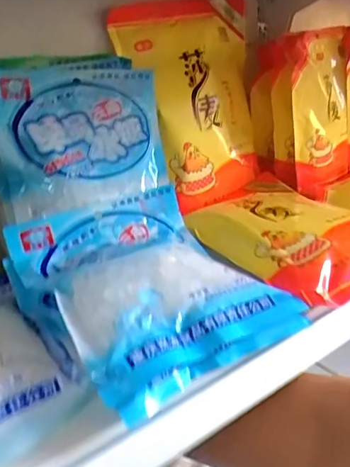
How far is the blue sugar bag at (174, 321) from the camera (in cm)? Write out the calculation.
Edge pixels: (109, 405), (297, 297)
True size ≈ 17.2 cm
Size in pixels = sqrt((297 - 109)^2 + (405 - 297)^2) = 217 px
Focal length ≈ 470 px
Depth = focal length * true size / size in pixels = 470 * 17.2 / 217 = 37.3 cm
